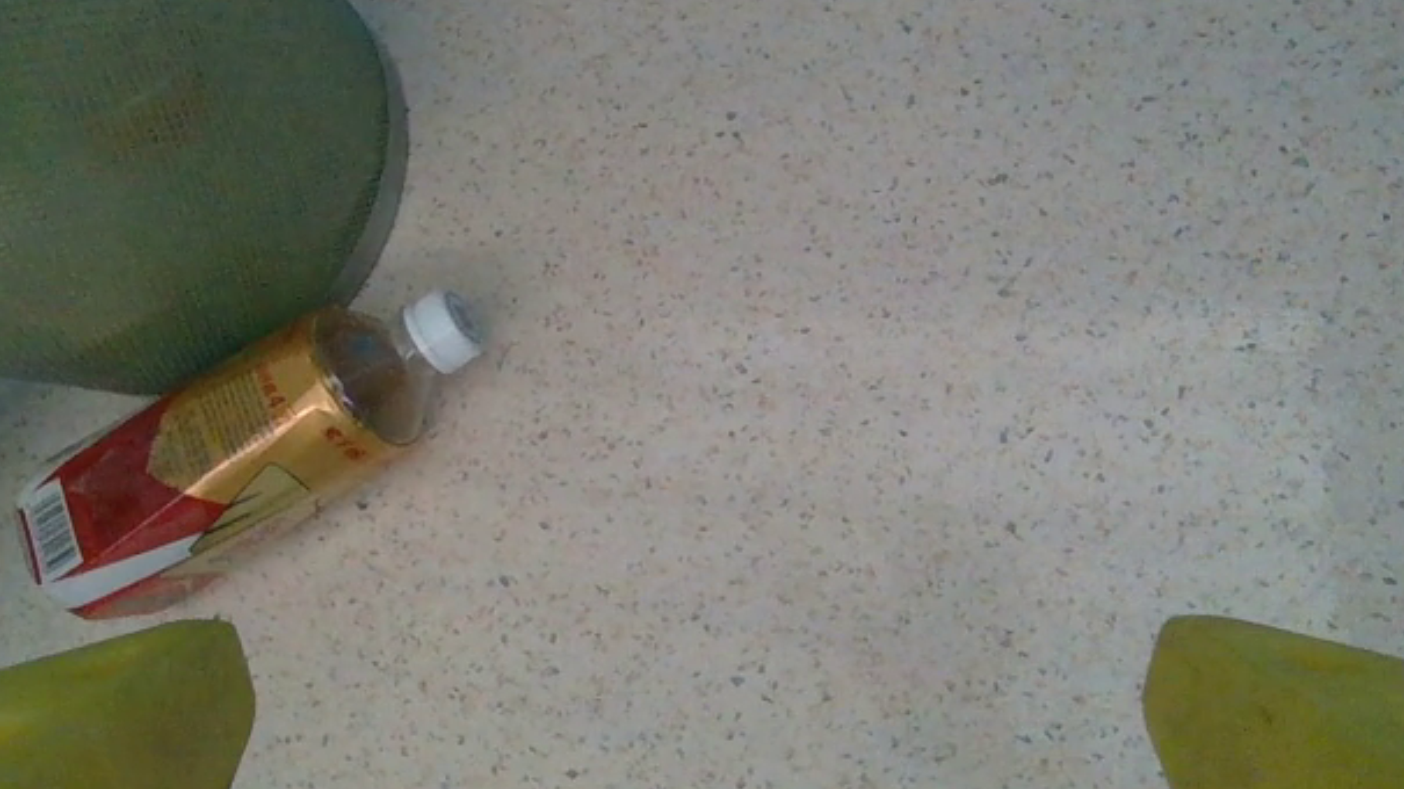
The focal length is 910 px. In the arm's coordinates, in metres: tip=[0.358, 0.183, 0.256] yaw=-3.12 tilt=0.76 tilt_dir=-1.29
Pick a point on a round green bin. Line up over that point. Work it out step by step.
Round green bin: pixel (124, 110)
Where the gripper would land: (854, 603)
Offset right in the picture: about -0.188 m
Offset up in the picture: about 0.137 m
Picture right, in the arm's axes = (cos(yaw), sin(yaw)) = (cos(-3.12), sin(-3.12)) = (-1.000, -0.022)
Picture up, in the arm's axes = (-sin(yaw), cos(yaw)) = (0.022, -1.000)
Move = offset right * picture right + offset up * picture up = -0.188 * (-1.000, -0.022) + 0.137 * (0.022, -1.000) = (0.191, -0.133) m
Goal = tip + move = (0.358, 0.183) + (0.191, -0.133) = (0.549, 0.050) m
Distance to move = sqrt(0.191^2 + (-0.133)^2) = 0.233 m
Lined up already (within 0.02 m)? 0.233 >= 0.02, so no
